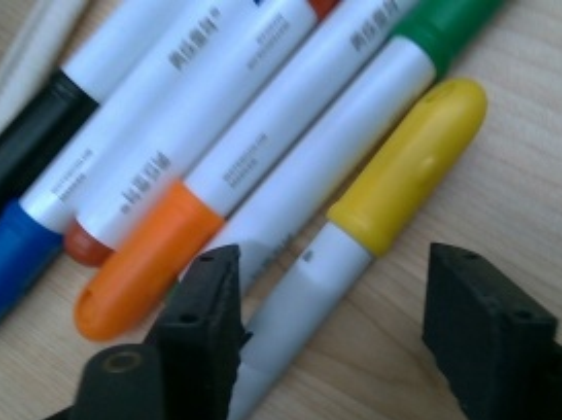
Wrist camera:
Edge to edge, the yellow cap near 423,149 spans 1.6cm.
Relative to the camera, the yellow cap near 423,149 sits at a depth of 10.4cm.
Measured end to end, the yellow cap near 423,149 is approximately 4.7cm.
